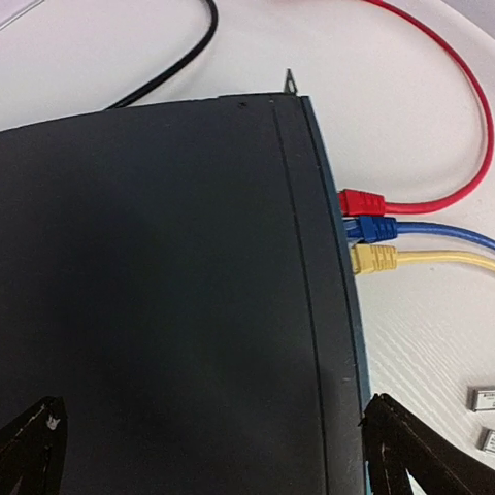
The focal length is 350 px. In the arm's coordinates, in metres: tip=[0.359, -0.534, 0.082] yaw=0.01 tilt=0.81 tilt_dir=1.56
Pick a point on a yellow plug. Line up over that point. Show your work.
Yellow plug: at (371, 258)
Where the gripper would land: (212, 413)
Offset right in the picture: about 0.071 m
Offset up in the picture: about 0.062 m
Picture right, in the arm's axes = (cos(yaw), sin(yaw)) = (cos(0.01), sin(0.01)) = (1.000, 0.010)
Picture up, in the arm's axes = (-sin(yaw), cos(yaw)) = (-0.010, 1.000)
Move = offset right * picture right + offset up * picture up = 0.071 * (1.000, 0.010) + 0.062 * (-0.010, 1.000) = (0.070, 0.063) m
New position = tip + move = (0.359, -0.534) + (0.070, 0.063) = (0.429, -0.471) m
Length of the move = sqrt(0.070^2 + 0.063^2) = 0.094 m
Already lined up (within 0.02 m)? 0.094 >= 0.02, so no
